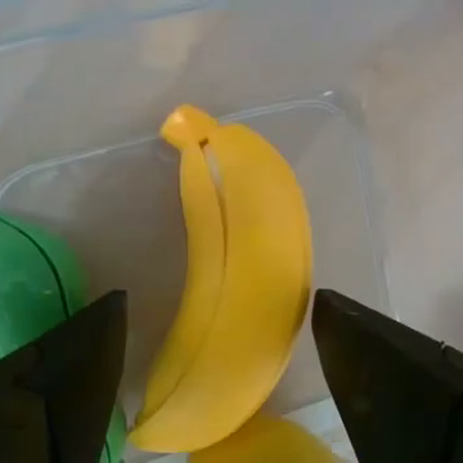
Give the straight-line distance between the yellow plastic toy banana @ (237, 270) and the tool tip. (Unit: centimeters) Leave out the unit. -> 1.6
